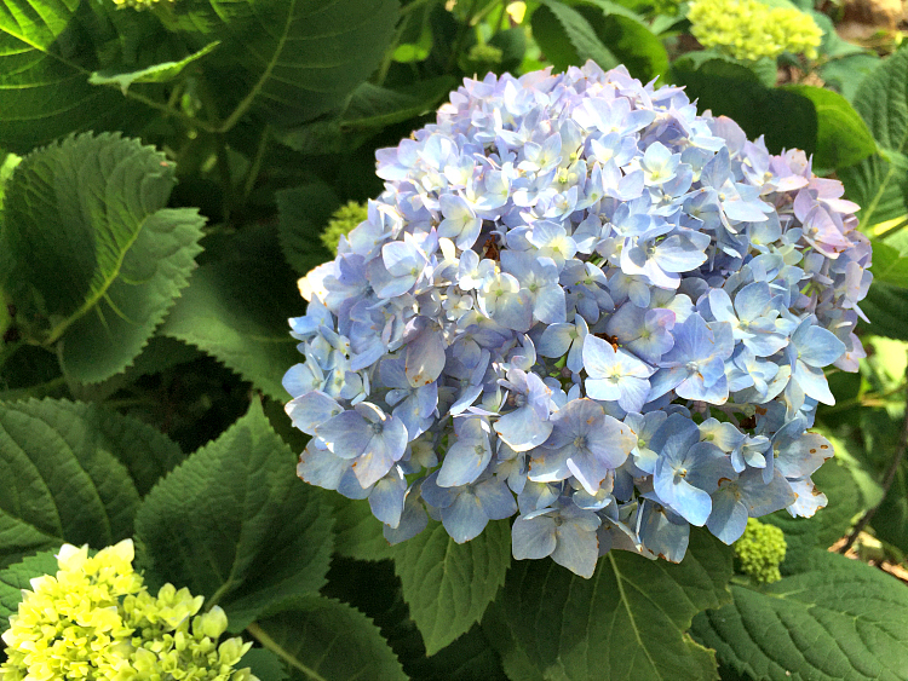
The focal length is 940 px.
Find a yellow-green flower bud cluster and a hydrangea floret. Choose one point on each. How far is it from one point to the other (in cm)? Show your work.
Yellow-green flower bud cluster: at (760, 552), depth ≈ 39.6 cm
Hydrangea floret: at (579, 324), depth ≈ 28.1 cm
Gap in the image plane ≈ 13.1 cm
Depth gap = 39.6 - 28.1 = 11.5 cm
Total distance = √(gap in the image plane² + depth gap²) = √(13.1² + 11.5²) = 17.4 cm
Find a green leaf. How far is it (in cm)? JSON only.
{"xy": [237, 523], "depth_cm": 35.9}
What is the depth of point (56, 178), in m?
0.374
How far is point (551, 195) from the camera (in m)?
0.293
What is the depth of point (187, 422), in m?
0.473
